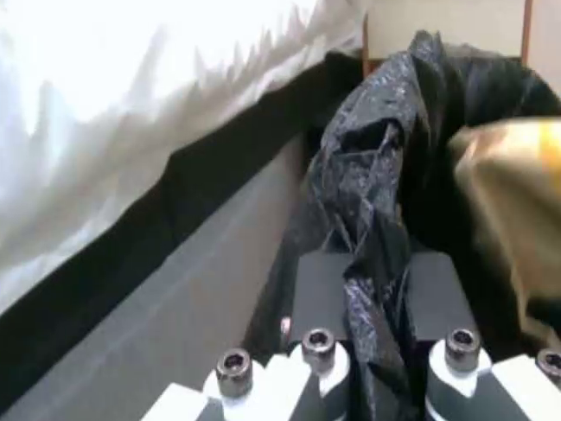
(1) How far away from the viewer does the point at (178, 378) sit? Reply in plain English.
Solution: The estimated depth of the point at (178, 378) from the camera is 23.4 in.
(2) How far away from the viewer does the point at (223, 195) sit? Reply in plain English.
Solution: The estimated depth of the point at (223, 195) from the camera is 28.2 in.
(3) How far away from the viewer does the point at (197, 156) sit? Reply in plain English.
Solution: The estimated depth of the point at (197, 156) from the camera is 25.0 in.
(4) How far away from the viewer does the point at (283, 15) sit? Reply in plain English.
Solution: The estimated depth of the point at (283, 15) from the camera is 28.8 in.
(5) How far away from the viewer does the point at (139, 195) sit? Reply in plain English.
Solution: The estimated depth of the point at (139, 195) from the camera is 19.7 in.
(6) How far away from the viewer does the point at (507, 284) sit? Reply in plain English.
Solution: The estimated depth of the point at (507, 284) from the camera is 6.0 in.
